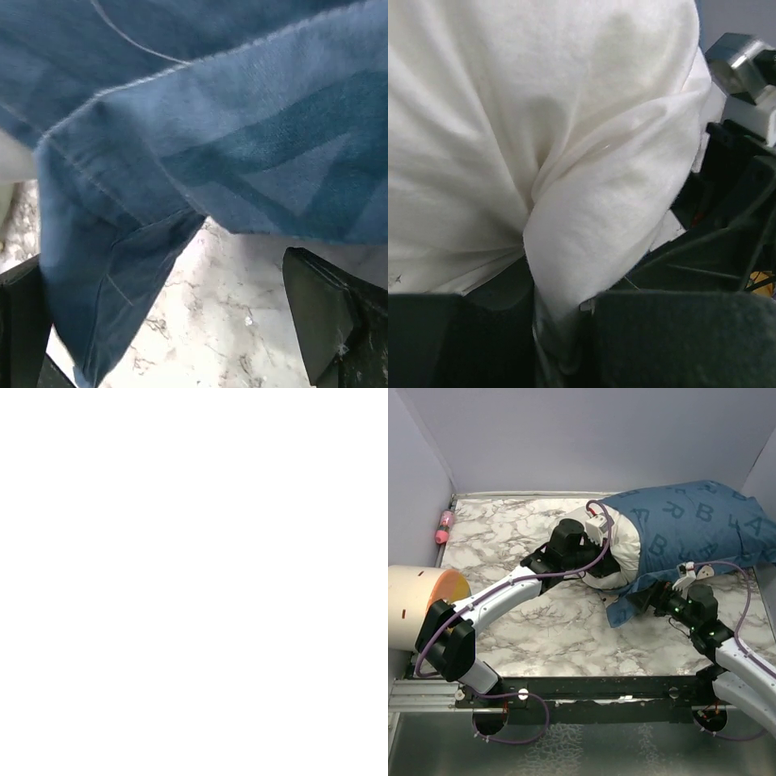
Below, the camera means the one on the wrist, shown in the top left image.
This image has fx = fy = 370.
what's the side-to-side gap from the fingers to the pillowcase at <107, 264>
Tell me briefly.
Roughly 2.2 centimetres left for the pillowcase at <107, 264>.
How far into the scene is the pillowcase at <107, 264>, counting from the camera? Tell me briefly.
The depth is 13.0 centimetres.
